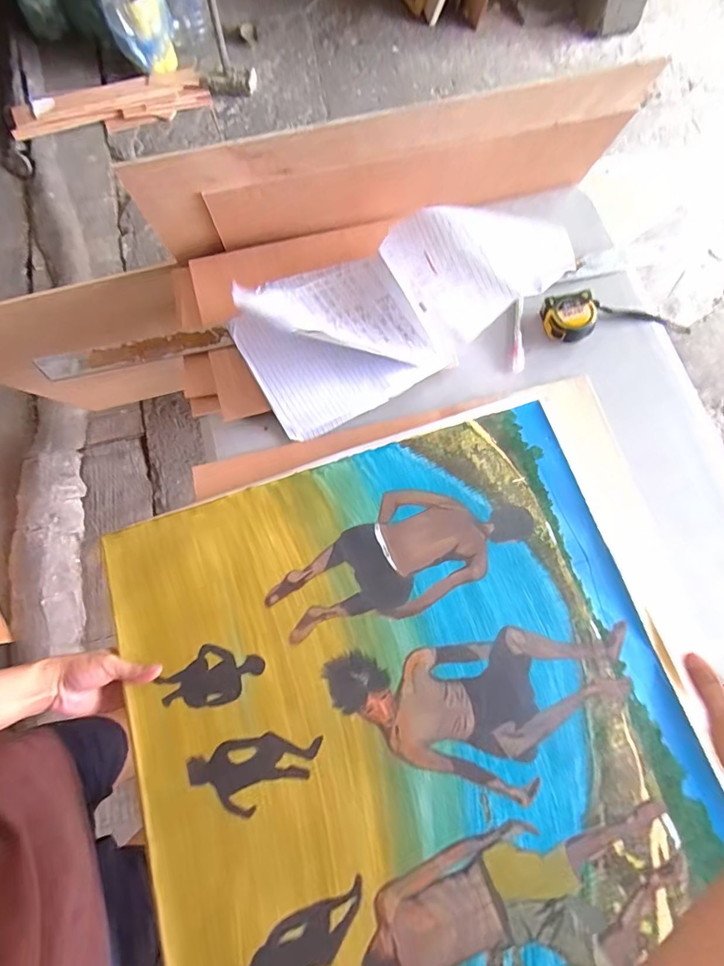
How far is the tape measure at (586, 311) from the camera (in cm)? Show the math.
Edge pixels: (549, 338), (689, 327)
Actual size ≈ 21.0 cm
Size in the image = √((689 − 549)² + (338 − 327)²) = 140 px
Focal length ≈ 460 px
Depth = focal length × actual size / size in the image = 460 × 21.0 / 140 = 69.0 cm
